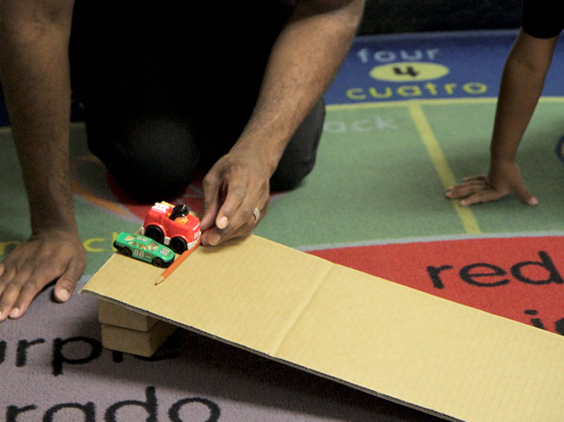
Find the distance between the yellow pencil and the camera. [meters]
1.34
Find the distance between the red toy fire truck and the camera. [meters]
1.35
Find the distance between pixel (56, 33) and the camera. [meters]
1.42
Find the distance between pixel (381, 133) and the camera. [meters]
1.96
